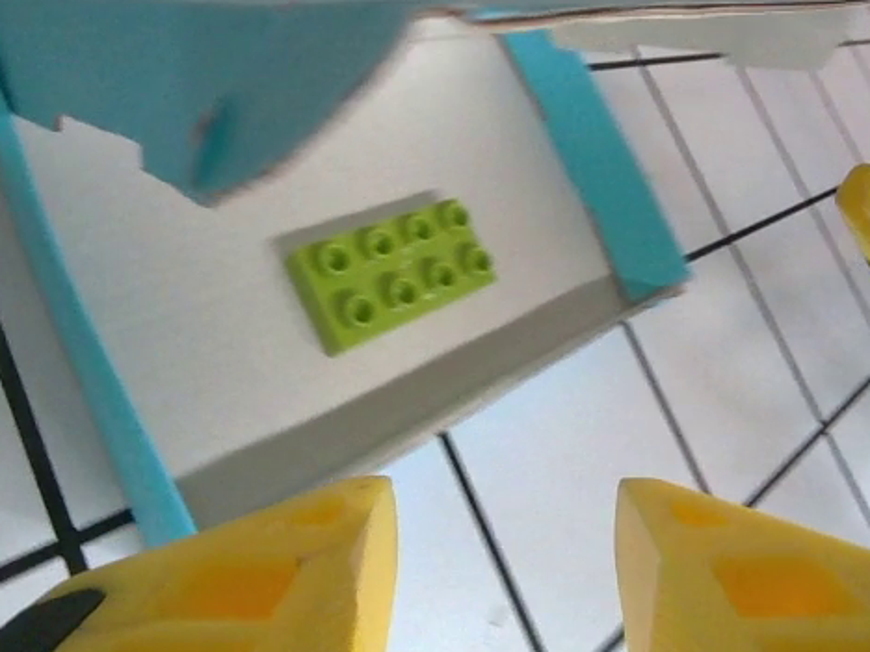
The axial distance from the jaws to the lime-green block at (x=396, y=270) is 13.1 cm.
Measured left/right from the fingertips, the lime-green block at (x=396, y=270) sits 3.2 cm to the left.
